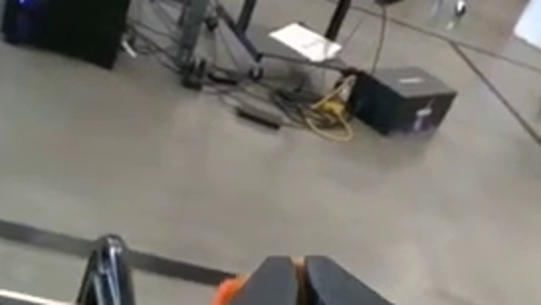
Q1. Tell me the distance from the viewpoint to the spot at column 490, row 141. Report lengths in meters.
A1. Approx. 3.44 m.

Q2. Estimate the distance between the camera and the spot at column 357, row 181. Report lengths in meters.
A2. Approx. 2.55 m.

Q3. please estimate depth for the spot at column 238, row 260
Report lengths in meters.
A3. Approx. 1.86 m.

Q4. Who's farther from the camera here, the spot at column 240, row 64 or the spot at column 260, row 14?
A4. The spot at column 260, row 14.

